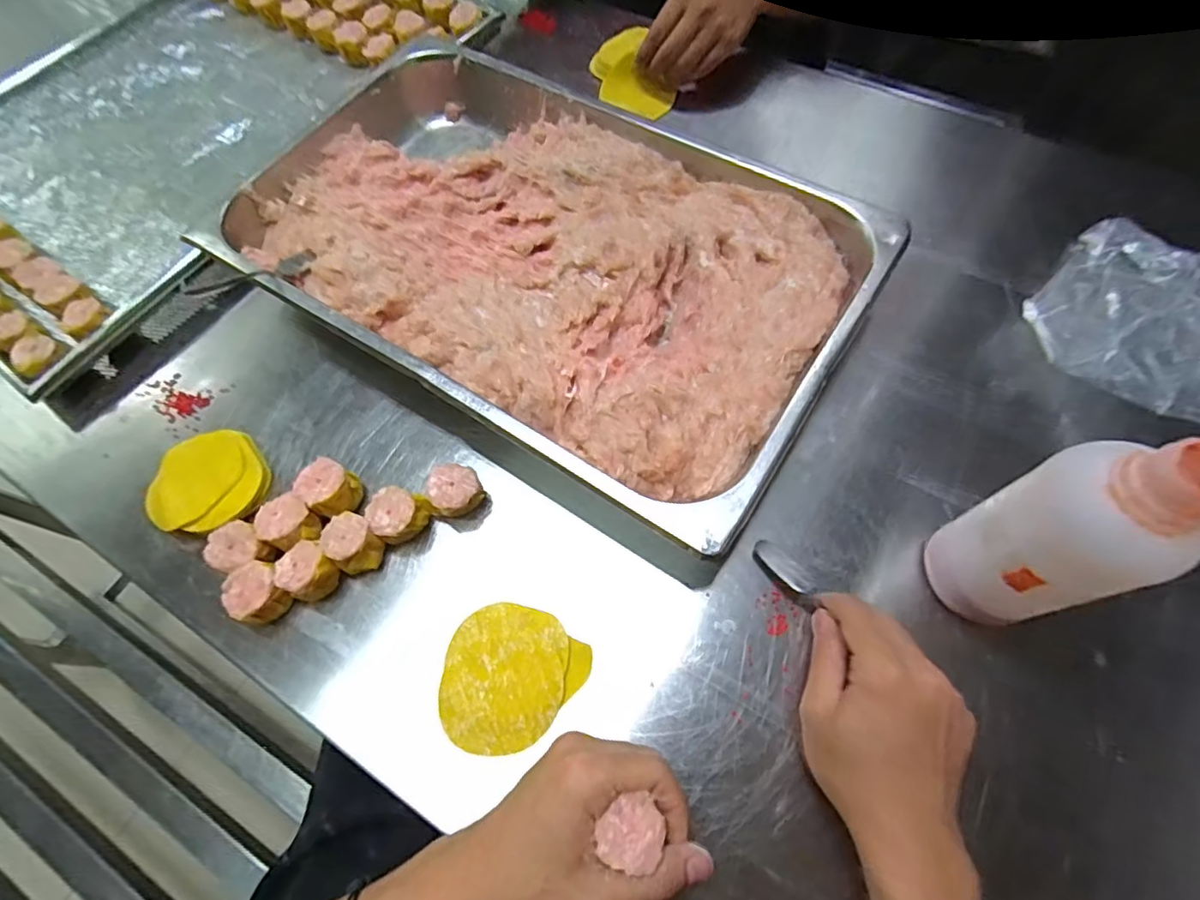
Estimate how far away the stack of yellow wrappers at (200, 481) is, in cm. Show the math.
Edges: (147, 487), (270, 486)
Real span ≈ 9.7 cm
Apparent span = √((270 − 147)² + (487 − 486)²) = 123 px
Focal length ≈ 570 px
Depth = focal length × real span ÷ apparent span = 570 × 9.7 ÷ 123 = 45.0 cm
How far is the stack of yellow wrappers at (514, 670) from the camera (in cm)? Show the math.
Edges: (441, 676), (589, 674)
Real span ≈ 9.9 cm
Apparent span = √((589 − 441)² + (676 − 674)²) = 148 px
Depth = focal length × real span ÷ apparent span = 570 × 9.9 ÷ 148 = 38.1 cm
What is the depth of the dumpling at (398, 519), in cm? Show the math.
Edges: (378, 537), (420, 495)
Real span ≈ 4.4 cm
Apparent span = √((420 − 378)² + (537 − 495)²) = 59 px
Depth = focal length × real span ÷ apparent span = 570 × 4.4 ÷ 59 = 42.5 cm
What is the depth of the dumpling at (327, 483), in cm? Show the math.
Edges: (301, 469), (357, 509)
Real span ≈ 5.2 cm
Apparent span = √((357 − 301)² + (509 − 469)²) = 69 px
Depth = focal length × real span ÷ apparent span = 570 × 5.2 ÷ 69 = 43.0 cm
